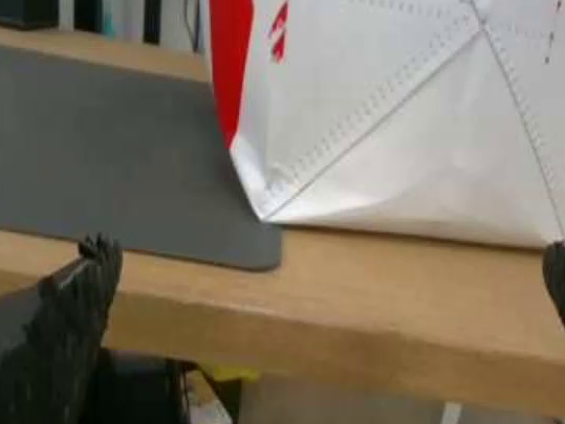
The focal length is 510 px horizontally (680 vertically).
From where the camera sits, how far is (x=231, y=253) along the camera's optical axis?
0.750ft

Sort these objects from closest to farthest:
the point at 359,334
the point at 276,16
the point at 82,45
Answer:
the point at 359,334, the point at 276,16, the point at 82,45

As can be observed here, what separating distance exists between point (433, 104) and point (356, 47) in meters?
0.044

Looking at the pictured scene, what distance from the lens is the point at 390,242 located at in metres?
0.270

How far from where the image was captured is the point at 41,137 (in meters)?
0.330

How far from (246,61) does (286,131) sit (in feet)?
0.114

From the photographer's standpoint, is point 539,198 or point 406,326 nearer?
point 406,326

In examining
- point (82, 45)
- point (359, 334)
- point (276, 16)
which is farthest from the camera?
point (82, 45)

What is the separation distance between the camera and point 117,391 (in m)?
1.338

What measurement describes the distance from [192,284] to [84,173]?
0.118m

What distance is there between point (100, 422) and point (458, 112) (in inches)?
47.75

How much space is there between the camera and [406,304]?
0.705 ft

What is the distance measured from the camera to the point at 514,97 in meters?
0.260

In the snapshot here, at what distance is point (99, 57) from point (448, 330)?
0.581 metres

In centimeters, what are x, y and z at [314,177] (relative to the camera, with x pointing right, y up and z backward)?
(1.6, 1.3, -25.7)

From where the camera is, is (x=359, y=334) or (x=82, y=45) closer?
(x=359, y=334)

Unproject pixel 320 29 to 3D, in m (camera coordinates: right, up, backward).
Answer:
(0.018, 0.065, -0.245)

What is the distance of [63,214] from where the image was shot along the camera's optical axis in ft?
0.787

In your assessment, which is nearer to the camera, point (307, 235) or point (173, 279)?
point (173, 279)

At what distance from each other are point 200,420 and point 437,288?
3.637 feet

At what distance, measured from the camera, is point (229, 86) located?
0.907 ft

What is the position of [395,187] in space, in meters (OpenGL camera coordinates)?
(0.058, 0.009, -0.261)

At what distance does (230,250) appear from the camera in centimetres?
23.1
